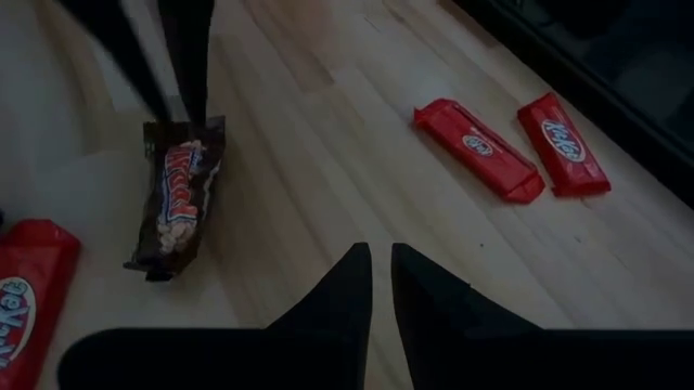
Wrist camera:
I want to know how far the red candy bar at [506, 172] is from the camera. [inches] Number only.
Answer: 8.3
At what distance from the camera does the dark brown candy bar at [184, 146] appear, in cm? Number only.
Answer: 17.2
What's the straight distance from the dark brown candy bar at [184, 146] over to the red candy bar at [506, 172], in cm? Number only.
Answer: 18.0
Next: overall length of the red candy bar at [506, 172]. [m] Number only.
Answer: 0.089
